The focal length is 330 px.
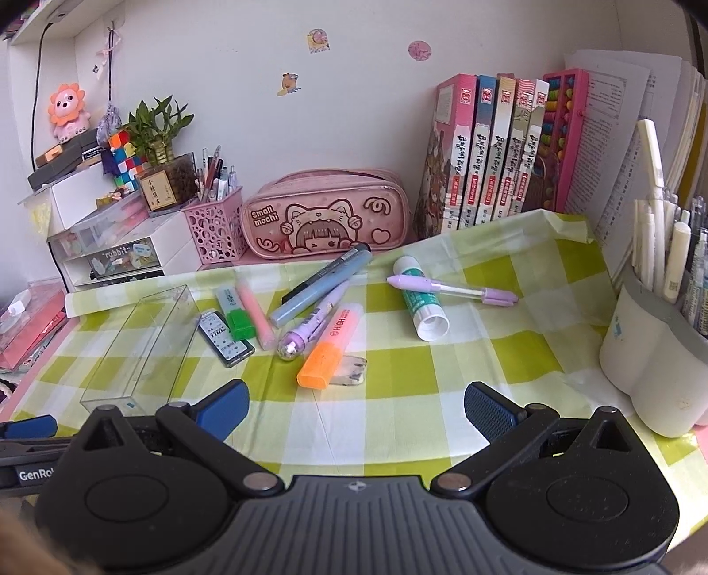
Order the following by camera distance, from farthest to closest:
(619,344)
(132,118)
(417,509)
(132,118) → (619,344) → (417,509)

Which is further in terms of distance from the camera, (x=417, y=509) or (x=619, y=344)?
(x=619, y=344)

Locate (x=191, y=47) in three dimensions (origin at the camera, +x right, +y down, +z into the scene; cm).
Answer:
(-24.7, -39.1, 33.2)

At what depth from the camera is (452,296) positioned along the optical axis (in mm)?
332

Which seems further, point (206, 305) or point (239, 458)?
point (206, 305)

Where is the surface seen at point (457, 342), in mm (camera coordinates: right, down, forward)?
(89, 31, 279)

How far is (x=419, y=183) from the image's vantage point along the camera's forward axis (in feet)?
1.522

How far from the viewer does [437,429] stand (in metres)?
0.210

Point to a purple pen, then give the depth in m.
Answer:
[310,325], 0.302 m

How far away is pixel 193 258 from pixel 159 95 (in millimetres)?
281

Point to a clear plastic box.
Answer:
(142, 345)

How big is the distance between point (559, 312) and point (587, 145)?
0.683 ft

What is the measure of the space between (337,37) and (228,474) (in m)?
0.493

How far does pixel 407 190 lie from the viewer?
0.471 m

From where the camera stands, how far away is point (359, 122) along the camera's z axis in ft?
1.361

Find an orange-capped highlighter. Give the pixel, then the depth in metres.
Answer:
(332,347), 0.260 metres

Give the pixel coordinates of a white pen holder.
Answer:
(655,354)

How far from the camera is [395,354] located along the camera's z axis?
27.9 centimetres

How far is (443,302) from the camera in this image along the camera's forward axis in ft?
1.075

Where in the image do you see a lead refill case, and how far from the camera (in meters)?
(225, 339), 0.315 meters

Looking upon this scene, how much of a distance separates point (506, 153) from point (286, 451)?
32.5cm

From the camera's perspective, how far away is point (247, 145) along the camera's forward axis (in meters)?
0.437

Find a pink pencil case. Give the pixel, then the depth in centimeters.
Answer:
(325, 221), 41.2 centimeters
